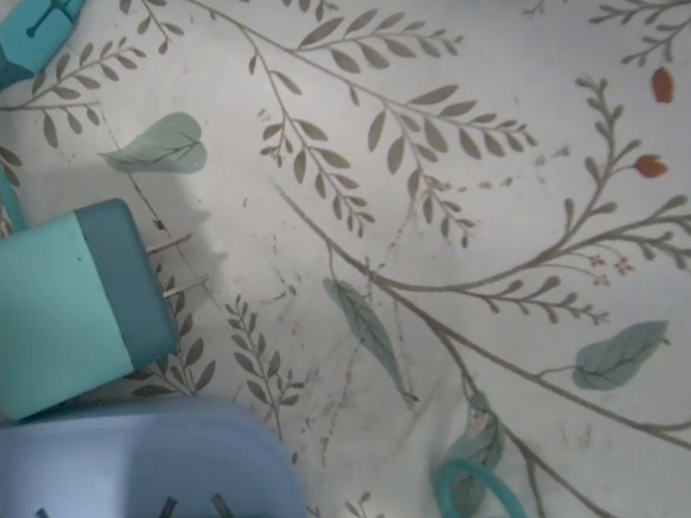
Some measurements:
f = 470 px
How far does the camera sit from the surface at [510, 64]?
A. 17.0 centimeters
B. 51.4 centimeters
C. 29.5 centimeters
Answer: A.
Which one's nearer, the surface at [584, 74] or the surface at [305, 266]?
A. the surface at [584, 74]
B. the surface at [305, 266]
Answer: B.
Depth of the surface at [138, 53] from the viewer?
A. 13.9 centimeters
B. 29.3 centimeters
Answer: A.
